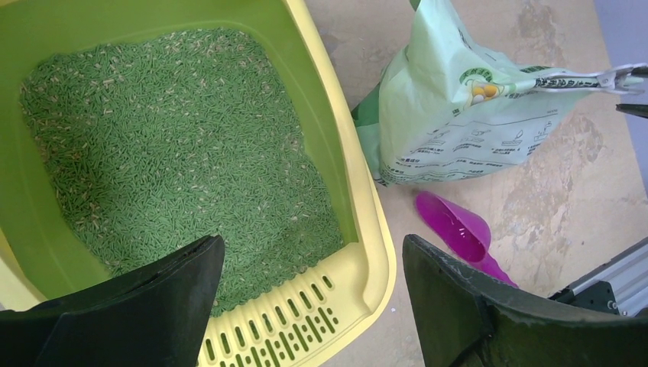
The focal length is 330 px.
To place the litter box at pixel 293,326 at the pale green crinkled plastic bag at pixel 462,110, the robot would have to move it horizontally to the right in the image.
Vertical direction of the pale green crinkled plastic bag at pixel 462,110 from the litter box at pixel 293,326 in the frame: up
